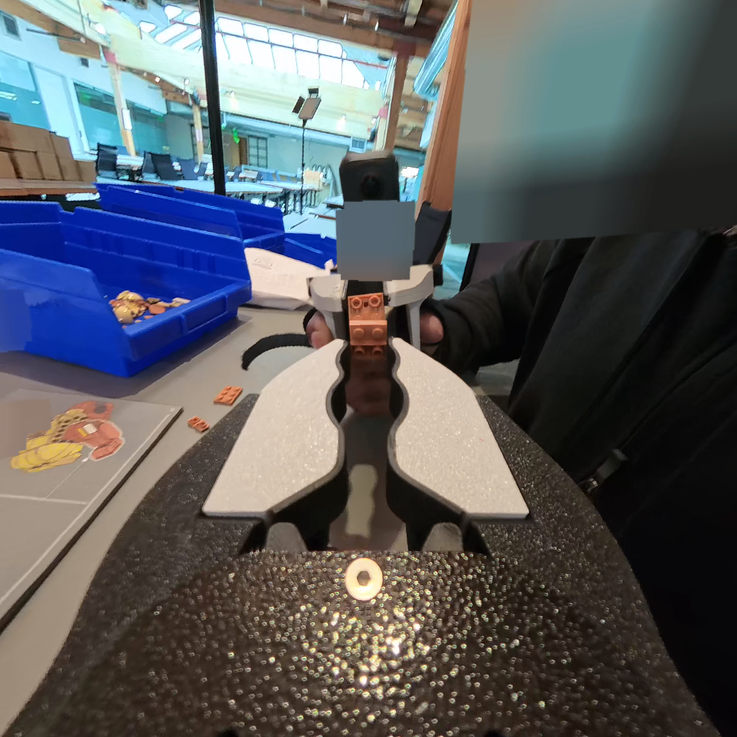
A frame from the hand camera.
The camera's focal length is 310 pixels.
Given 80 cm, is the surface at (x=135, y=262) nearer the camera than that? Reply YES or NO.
YES.
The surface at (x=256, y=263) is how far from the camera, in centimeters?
About 51.6 cm.
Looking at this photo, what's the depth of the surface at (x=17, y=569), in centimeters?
Estimated at 14.8 cm.
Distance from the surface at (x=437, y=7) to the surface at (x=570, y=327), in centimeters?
Straight line: 588.4 cm.
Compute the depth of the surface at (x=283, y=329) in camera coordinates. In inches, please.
Roughly 17.0 in from the viewpoint.
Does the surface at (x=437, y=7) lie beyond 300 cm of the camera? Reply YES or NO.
YES.
